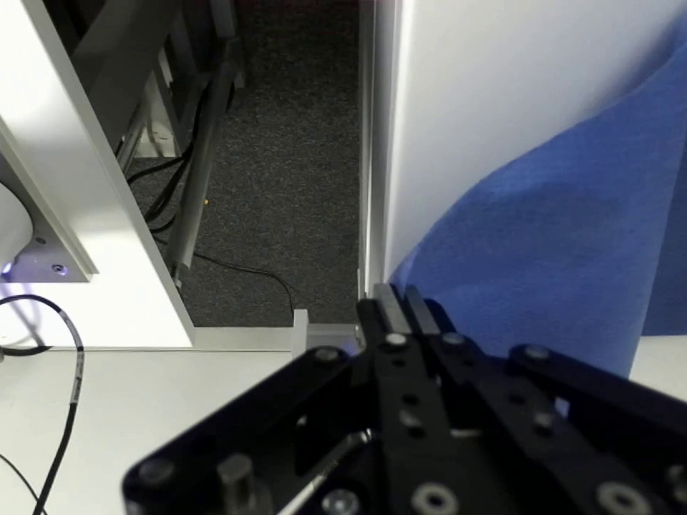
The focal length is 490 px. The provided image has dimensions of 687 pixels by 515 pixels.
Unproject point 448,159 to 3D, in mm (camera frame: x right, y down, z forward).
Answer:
(49, -47, 237)

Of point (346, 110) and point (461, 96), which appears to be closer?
point (461, 96)

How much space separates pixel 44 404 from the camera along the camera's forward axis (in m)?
1.76

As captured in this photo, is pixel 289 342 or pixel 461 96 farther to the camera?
pixel 289 342

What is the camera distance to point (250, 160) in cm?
139.8

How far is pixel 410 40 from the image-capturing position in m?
0.19

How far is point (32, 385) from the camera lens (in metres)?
1.80

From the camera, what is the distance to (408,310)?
153 millimetres

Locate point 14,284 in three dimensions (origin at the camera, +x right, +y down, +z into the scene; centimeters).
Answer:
(-39.3, 3.2, 55.4)

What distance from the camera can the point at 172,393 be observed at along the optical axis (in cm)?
197.0

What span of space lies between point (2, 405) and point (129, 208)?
175.8cm

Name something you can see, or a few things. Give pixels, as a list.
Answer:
- towel (551,244)

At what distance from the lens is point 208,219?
5.207ft

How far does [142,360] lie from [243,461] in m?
2.19

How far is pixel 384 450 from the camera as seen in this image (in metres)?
0.08

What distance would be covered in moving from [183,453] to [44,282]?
0.56 meters

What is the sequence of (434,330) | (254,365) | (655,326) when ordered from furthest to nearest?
(254,365)
(655,326)
(434,330)

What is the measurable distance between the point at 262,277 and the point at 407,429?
1.77 meters
